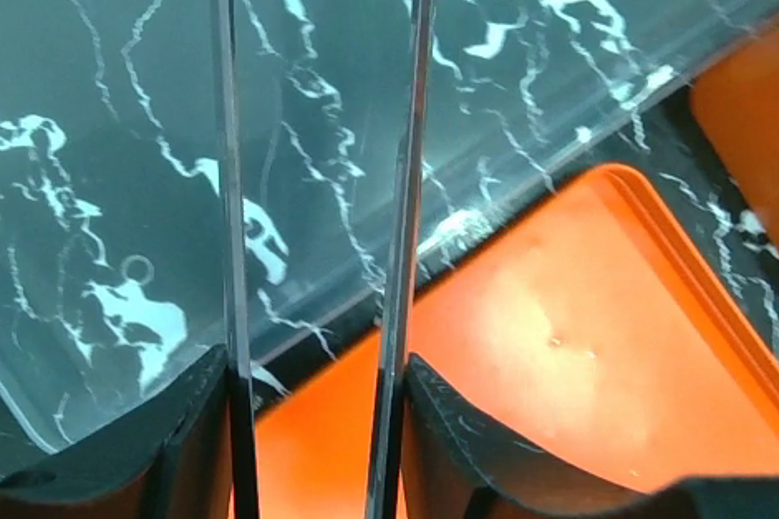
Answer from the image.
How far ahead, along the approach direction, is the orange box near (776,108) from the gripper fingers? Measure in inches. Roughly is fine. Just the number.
3
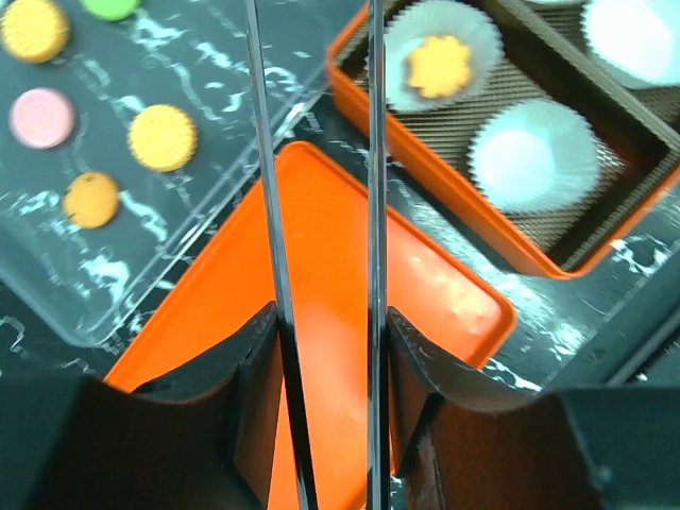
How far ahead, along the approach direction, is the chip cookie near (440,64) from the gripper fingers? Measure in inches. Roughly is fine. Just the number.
8
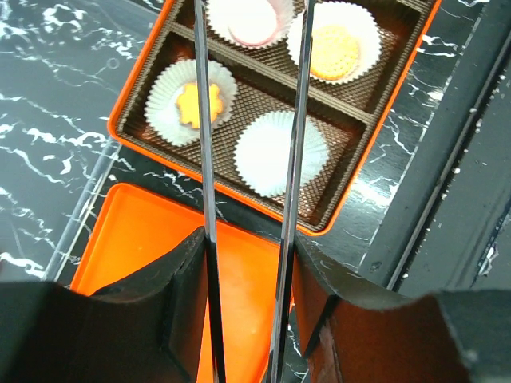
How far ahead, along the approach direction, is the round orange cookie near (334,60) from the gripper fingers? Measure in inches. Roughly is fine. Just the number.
8
